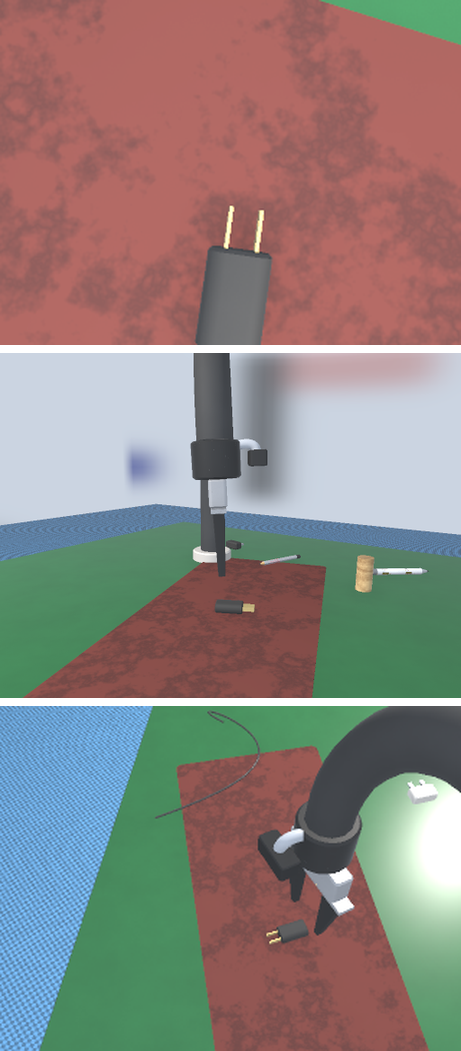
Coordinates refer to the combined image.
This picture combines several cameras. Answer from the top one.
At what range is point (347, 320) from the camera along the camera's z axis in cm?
22.0

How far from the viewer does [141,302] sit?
21.4 centimetres

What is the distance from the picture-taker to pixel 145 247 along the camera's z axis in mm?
216

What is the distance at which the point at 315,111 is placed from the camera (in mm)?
225

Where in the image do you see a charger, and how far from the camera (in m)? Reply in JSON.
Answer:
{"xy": [234, 296], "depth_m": 0.201}
